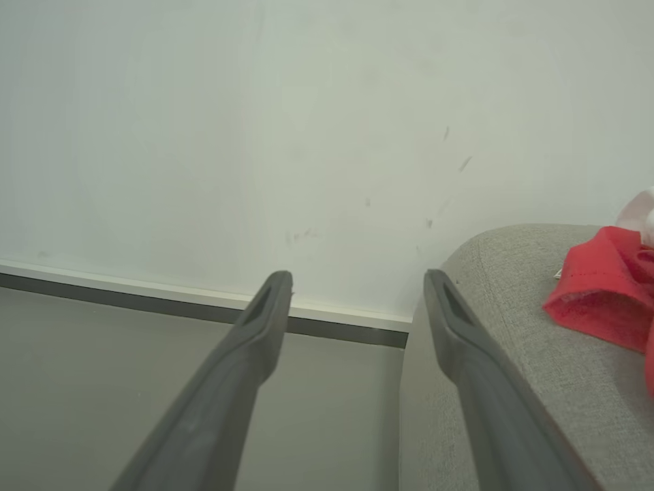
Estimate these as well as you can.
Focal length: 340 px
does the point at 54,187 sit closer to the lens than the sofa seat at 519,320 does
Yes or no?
No.
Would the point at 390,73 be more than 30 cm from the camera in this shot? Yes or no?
Yes.
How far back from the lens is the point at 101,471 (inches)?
16 in.
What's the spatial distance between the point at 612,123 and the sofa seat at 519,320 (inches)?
13 in.
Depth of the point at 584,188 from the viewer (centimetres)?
38 cm.
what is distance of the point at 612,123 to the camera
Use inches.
14 in.
